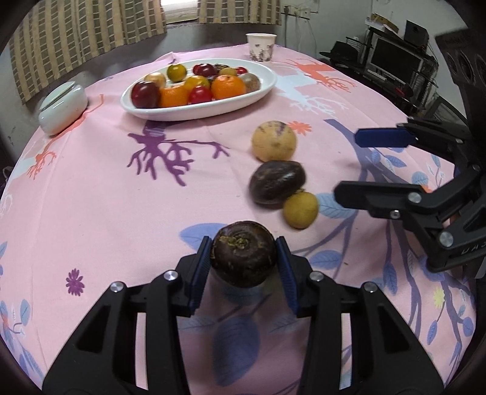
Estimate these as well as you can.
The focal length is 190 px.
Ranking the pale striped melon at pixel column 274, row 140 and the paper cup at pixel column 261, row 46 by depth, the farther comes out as the paper cup.
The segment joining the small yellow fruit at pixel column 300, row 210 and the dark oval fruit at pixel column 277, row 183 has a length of 24 mm.
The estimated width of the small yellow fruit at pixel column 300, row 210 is 29 mm.
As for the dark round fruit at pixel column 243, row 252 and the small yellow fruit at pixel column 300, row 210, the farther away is the small yellow fruit.
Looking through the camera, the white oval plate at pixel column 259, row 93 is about 208 mm away.
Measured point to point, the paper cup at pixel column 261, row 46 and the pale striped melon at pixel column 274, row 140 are 354 mm apart.
